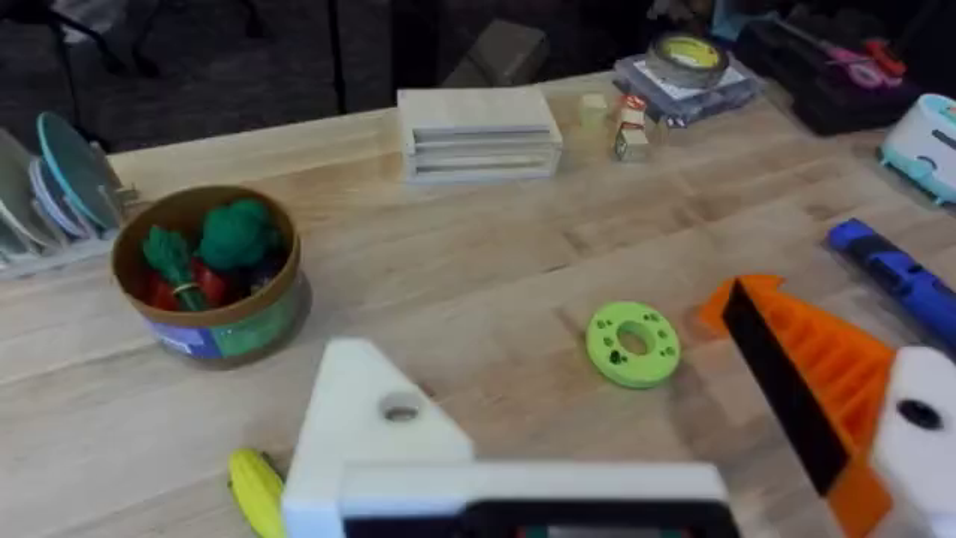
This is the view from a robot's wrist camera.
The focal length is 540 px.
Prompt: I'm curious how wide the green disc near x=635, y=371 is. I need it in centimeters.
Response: Roughly 8.6 centimeters.

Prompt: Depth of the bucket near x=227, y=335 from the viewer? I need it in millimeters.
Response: Its depth is about 429 millimeters.

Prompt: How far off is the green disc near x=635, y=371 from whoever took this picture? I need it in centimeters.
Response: 49.8 centimeters or so.

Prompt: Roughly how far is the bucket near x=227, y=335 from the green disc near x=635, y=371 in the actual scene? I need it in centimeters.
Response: Somewhere around 35.2 centimeters.

